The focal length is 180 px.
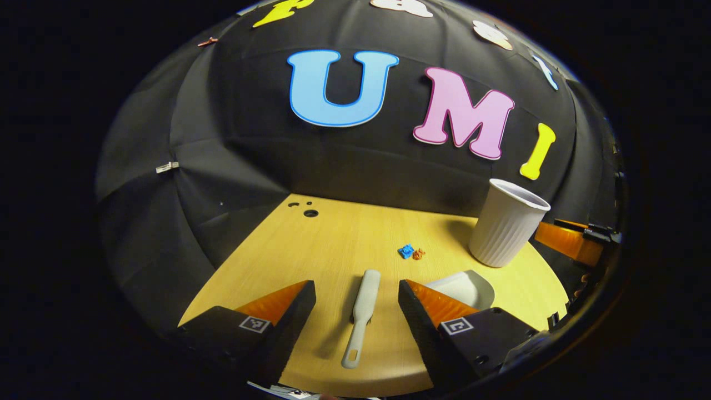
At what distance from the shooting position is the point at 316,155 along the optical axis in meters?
0.58

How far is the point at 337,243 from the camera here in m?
0.48

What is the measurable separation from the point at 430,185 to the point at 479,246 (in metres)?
0.30

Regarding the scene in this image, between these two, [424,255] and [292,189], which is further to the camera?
[292,189]

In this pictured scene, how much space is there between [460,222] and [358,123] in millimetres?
599

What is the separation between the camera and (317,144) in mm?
560

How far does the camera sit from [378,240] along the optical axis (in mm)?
513

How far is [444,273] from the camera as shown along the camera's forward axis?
0.39 meters

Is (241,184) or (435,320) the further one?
(241,184)

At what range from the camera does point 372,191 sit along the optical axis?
2.147ft

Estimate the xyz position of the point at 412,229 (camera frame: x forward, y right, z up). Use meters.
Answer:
(0.589, 0.200, -0.101)

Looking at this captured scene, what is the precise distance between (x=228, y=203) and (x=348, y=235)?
535mm

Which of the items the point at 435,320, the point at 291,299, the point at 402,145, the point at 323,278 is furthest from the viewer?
the point at 402,145

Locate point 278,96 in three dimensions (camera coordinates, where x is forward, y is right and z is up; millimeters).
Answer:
(448, -254, 403)

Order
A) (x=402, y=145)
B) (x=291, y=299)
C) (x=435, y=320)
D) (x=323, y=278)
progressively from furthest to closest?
(x=402, y=145), (x=323, y=278), (x=291, y=299), (x=435, y=320)

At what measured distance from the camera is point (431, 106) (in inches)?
17.27

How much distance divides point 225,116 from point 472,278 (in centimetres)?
101.0

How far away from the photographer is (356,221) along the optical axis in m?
0.60

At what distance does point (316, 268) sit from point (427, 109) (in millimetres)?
604

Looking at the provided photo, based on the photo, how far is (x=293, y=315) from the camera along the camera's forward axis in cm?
8.5

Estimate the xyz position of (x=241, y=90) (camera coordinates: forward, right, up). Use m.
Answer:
(0.420, -0.416, 0.467)

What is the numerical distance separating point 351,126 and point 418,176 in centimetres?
29.9

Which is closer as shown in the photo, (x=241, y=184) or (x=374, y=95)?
(x=374, y=95)
